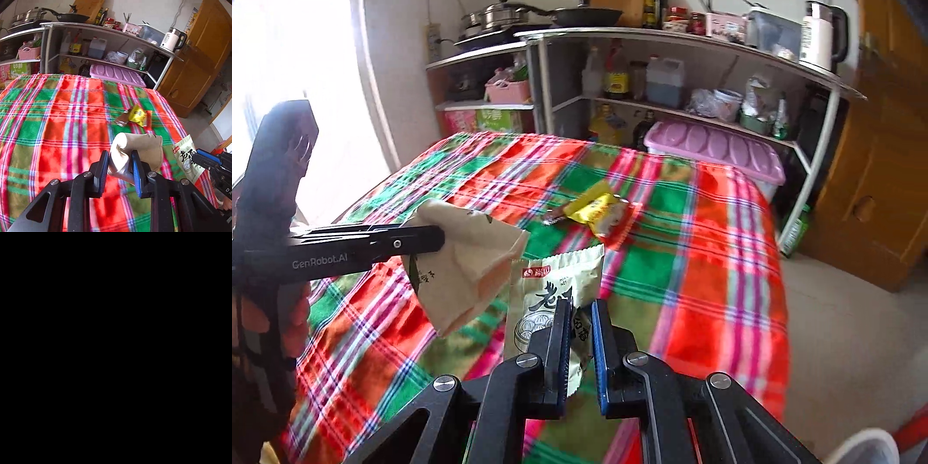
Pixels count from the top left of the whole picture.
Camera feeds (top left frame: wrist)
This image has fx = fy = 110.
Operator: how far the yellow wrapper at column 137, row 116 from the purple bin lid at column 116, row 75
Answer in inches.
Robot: 31.9 in
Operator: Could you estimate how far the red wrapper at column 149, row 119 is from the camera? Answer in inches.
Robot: 10.3 in
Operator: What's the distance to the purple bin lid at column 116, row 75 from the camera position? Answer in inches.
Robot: 37.9 in
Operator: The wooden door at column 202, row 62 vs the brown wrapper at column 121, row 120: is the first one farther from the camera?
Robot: Yes
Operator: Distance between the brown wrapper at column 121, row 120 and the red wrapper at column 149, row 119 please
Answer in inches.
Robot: 2.9 in
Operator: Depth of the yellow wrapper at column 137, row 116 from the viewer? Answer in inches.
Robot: 9.7 in
